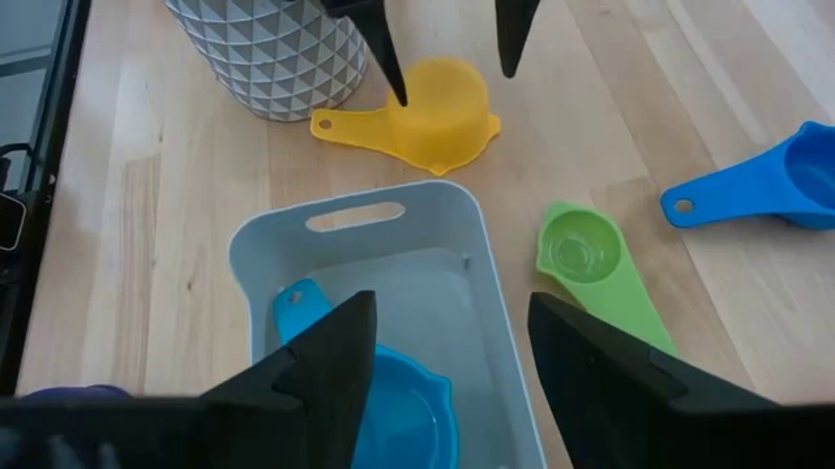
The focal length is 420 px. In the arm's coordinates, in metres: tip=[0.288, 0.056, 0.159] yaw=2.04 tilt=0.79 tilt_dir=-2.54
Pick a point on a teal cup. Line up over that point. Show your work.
Teal cup: pixel (390, 404)
Where the gripper would land: (472, 376)
Offset right in the picture ≈ -0.050 m
Offset up in the picture ≈ -0.017 m
Picture right, in the arm's axes = (cos(yaw), sin(yaw)) = (cos(2.04), sin(2.04)) = (-0.452, 0.892)
Picture up, in the arm's axes = (-sin(yaw), cos(yaw)) = (-0.892, -0.452)
Move = offset right * picture right + offset up * picture up = -0.050 * (-0.452, 0.892) + (-0.017) * (-0.892, -0.452) = (0.038, -0.037) m
Goal = tip + move = (0.288, 0.056) + (0.038, -0.037) = (0.326, 0.019) m
Length of the move = sqrt(0.038^2 + (-0.037)^2) = 0.053 m
Already lined up (within 0.02 m)? 0.053 >= 0.02, so no
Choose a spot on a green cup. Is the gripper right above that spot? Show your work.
Green cup: pixel (594, 266)
Where the gripper would land: (472, 376)
Offset right in the picture ≈ 0.081 m
Offset up in the picture ≈ 0.068 m
Picture right, in the arm's axes = (cos(yaw), sin(yaw)) = (cos(2.04), sin(2.04)) = (-0.452, 0.892)
Picture up, in the arm's axes = (-sin(yaw), cos(yaw)) = (-0.892, -0.452)
Move = offset right * picture right + offset up * picture up = 0.081 * (-0.452, 0.892) + 0.068 * (-0.892, -0.452) = (-0.097, 0.042) m
Goal = tip + move = (0.288, 0.056) + (-0.097, 0.042) = (0.191, 0.098) m
Length of the move = sqrt((-0.097)^2 + 0.042^2) = 0.106 m
Lined up (within 0.02 m)? 0.106 >= 0.02, so no
